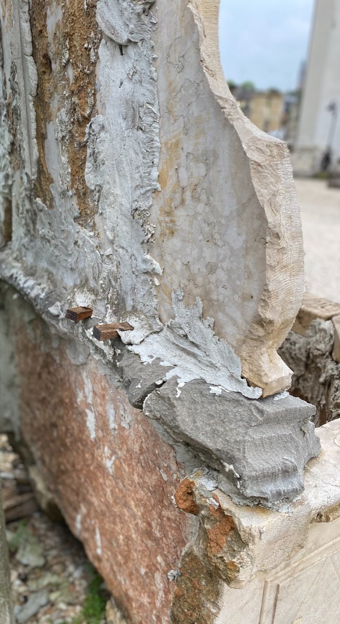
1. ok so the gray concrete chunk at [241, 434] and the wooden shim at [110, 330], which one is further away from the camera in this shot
The wooden shim is further.
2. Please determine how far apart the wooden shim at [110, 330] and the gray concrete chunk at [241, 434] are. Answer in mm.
Straight line: 361 millimeters.
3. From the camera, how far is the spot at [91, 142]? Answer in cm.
136.4 centimeters or so.
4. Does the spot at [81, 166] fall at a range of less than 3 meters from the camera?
yes
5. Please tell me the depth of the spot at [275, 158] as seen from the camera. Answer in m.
It's roughly 1.050 meters from the lens.
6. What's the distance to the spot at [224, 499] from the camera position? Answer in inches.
I'd say 43.1 inches.
